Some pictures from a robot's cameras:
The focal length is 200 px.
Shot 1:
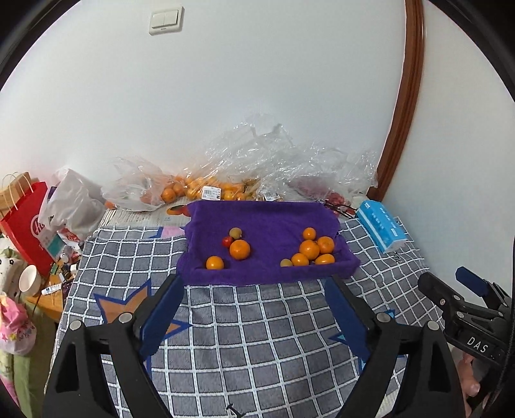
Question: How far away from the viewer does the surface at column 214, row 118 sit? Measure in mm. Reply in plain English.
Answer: From the viewpoint of this photo, the surface at column 214, row 118 is 483 mm away.

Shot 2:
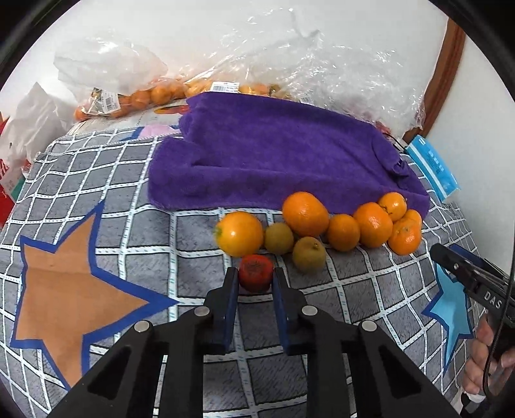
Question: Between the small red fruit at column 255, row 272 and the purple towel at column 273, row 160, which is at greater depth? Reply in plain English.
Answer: Of the small red fruit at column 255, row 272 and the purple towel at column 273, row 160, the one sitting further away is the purple towel.

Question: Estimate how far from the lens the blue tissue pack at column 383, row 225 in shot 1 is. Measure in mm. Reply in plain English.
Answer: The camera is separated from the blue tissue pack at column 383, row 225 in shot 1 by 444 mm.

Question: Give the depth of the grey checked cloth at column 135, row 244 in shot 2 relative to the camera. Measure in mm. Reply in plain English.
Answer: As far as I can tell, the grey checked cloth at column 135, row 244 in shot 2 is 131 mm from the camera.

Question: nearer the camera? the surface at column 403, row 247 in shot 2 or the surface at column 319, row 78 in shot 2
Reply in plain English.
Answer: Between the surface at column 403, row 247 in shot 2 and the surface at column 319, row 78 in shot 2, the one more in the foreground is the surface at column 403, row 247 in shot 2.

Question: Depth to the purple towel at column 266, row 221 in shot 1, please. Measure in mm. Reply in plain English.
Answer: In camera coordinates, the purple towel at column 266, row 221 in shot 1 has a depth of 494 mm.

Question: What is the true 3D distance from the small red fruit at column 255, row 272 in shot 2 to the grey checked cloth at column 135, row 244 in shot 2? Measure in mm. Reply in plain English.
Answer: Straight-line distance, the small red fruit at column 255, row 272 in shot 2 to the grey checked cloth at column 135, row 244 in shot 2: 94 mm.

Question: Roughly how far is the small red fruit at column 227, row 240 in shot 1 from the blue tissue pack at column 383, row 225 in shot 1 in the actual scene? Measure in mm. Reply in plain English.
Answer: The 3D distance between the small red fruit at column 227, row 240 in shot 1 and the blue tissue pack at column 383, row 225 in shot 1 comes to 398 mm.

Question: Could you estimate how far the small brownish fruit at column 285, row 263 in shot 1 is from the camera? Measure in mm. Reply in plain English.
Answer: The small brownish fruit at column 285, row 263 in shot 1 is at a depth of 379 mm.

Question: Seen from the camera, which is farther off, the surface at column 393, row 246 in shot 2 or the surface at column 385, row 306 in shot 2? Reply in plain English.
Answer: Checking the surface at column 393, row 246 in shot 2 against the surface at column 385, row 306 in shot 2, the farther from the camera turns out to be the surface at column 393, row 246 in shot 2.

